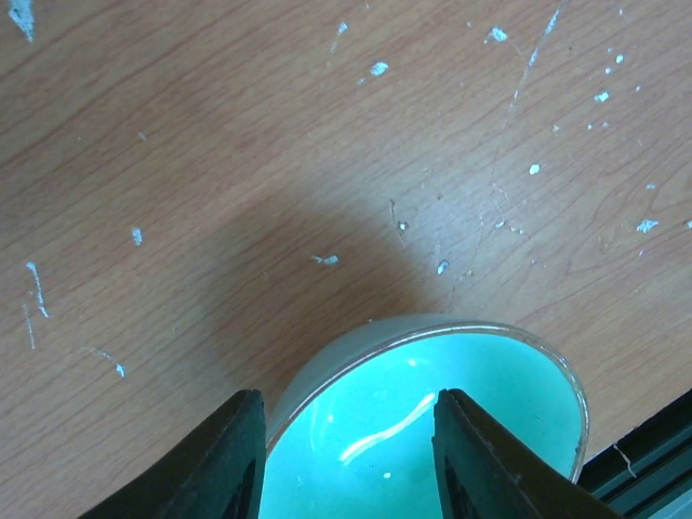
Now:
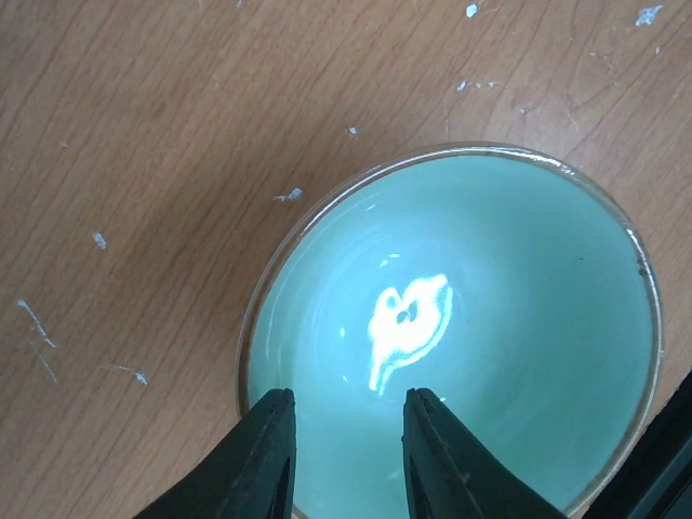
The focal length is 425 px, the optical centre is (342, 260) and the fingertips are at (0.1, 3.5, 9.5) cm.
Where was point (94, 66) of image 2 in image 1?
[205, 78]
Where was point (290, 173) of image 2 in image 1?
[335, 241]
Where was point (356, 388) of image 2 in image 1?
[326, 458]
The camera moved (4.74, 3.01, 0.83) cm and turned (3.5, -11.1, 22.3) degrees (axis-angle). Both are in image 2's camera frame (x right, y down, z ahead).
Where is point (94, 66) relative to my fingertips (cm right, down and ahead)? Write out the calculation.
Same point in image 1: (205, 78)
Lens distortion: small
Without the rotation = (205, 78) rotated by (-3.5, 11.1, -22.3) degrees = (243, 161)
Shift in x = 243 - 94 = 149 px
Pixels from centre = 243 - 342 = -99 px
Depth = (focal length * move right - pixels from centre * move ahead) / shift = (425 * 4.74 - (-99) * 0.83) / 149 = (2014.5 - (-82.17)) / 149 = 2096.67 / 149 = 14.1 cm
Right of the camera ≈ -8.4 cm
Down from the camera ≈ -6.5 cm
Offset = (right, down, depth) - fingertips = (-8.4, -6.5, 14.1) - (0.1, 3.5, 9.5) = (-8.5, -10.0, 4.6) cm
If I closed now, would that point be between the fingertips? no
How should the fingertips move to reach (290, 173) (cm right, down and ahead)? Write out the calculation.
Same point in image 1: (335, 241)
Lens distortion: small
Without the rotation = (335, 241) rotated by (-3.5, 11.1, -22.3) degrees = (414, 254)
Shift in x = 414 - 290 = 124 px
Pixels from centre = 414 - 342 = 72 px
Depth = (focal length * move right - pixels from centre * move ahead) / shift = (425 * 4.74 - 72 * 0.83) / 124 = (2014.5 - 59.76) / 124 = 1954.74 / 124 = 15.8 cm
Right of the camera = (x - centre x) * depth / focal length = (290 - 342) * 15.8 / 425 = -1.9 cm
Down from the camera = (y - centre y) * depth / focal length = (173 - 260) * 15.8 / 425 = -3.2 cm
Offset = (right, down, depth) - fingertips = (-1.9, -3.2, 15.8) - (0.1, 3.5, 9.5) = (-2.0, -6.7, 6.3) cm
If I closed now, would that point be between the fingertips? no
